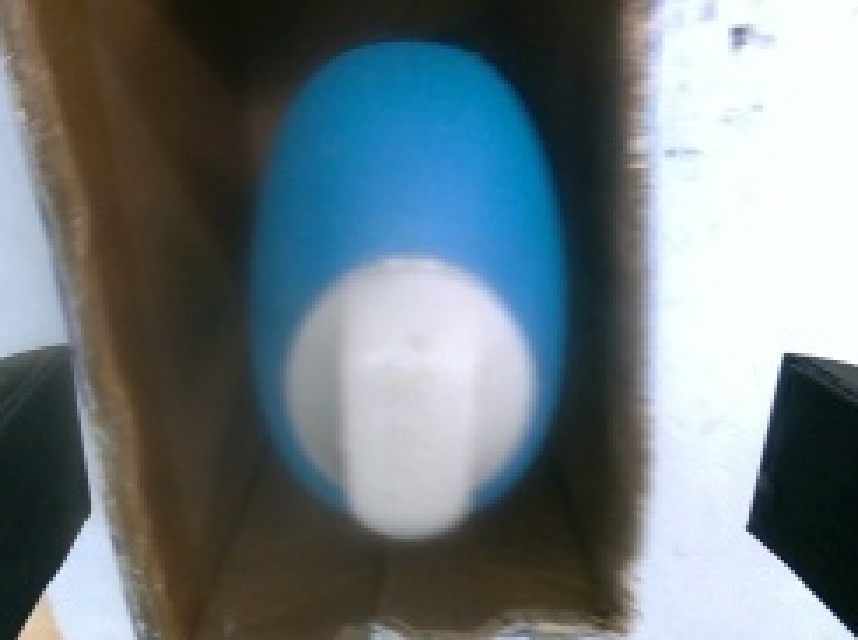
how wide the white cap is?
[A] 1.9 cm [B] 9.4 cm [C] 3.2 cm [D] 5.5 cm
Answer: [C]
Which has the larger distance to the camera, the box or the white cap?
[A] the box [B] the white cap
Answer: [A]
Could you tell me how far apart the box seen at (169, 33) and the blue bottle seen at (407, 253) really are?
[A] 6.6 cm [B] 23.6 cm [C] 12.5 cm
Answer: [C]
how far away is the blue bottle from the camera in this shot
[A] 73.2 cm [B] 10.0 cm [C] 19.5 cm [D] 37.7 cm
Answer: [B]
